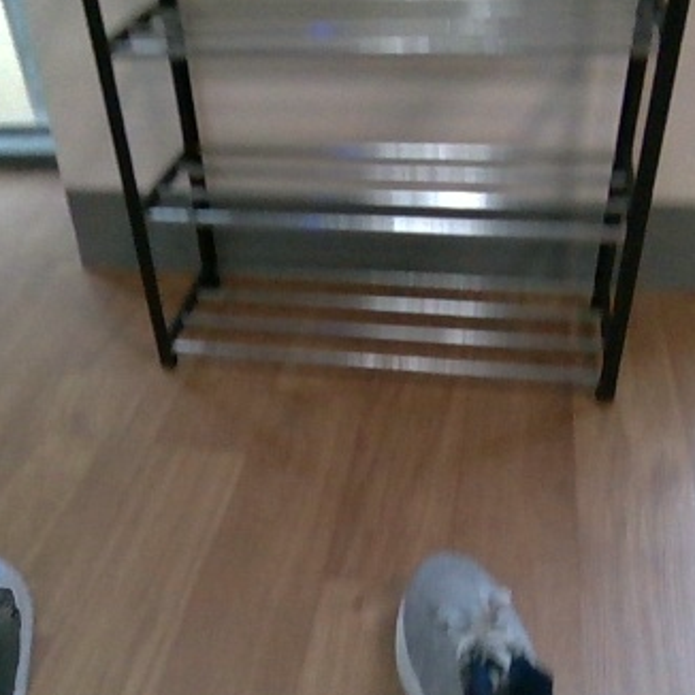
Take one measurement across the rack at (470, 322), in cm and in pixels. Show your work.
True span ≈ 55.4 cm
Edges: (116, 154), (659, 154)
Span in the image = 659 − 116 = 543 px
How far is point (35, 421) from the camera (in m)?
0.951
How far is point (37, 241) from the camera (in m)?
1.308
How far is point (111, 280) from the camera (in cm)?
119.3
